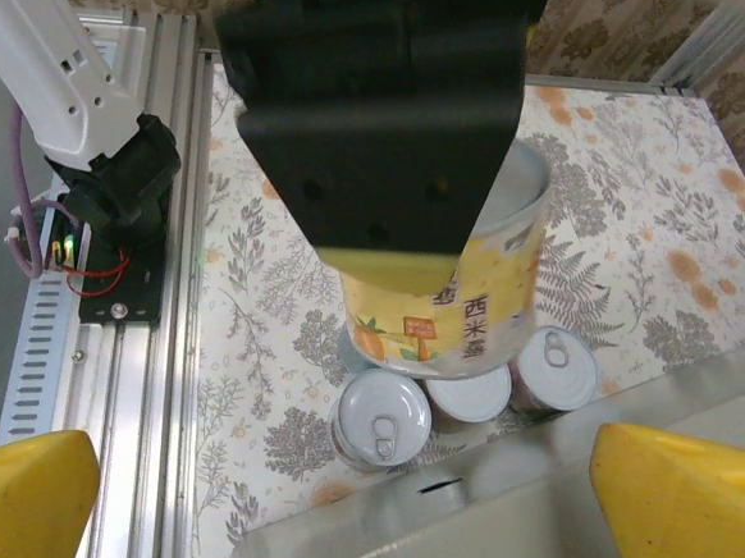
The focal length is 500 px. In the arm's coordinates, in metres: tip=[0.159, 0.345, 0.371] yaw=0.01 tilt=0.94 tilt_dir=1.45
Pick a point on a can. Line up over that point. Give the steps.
Can: pixel (379, 417)
Spot straight below the gripper: (265, 509)
Error right in the picture ≈ 0.083 m
Error up in the picture ≈ 0.062 m
Picture right, in the arm's axes = (cos(yaw), sin(yaw)) = (cos(0.01), sin(0.01)) = (1.000, 0.010)
Picture up, in the arm's axes = (-sin(yaw), cos(yaw)) = (-0.010, 1.000)
Move = error right · picture right + error up · picture up = 0.083 · (1.000, 0.010) + 0.062 · (-0.010, 1.000) = (0.082, 0.063) m
New position = tip + move = (0.159, 0.345) + (0.082, 0.063) = (0.241, 0.408) m
Distance to move = √(0.082² + 0.063²) = 0.103 m
Lined up before the move (within 0.02 m)? 0.103 ≥ 0.02, so no
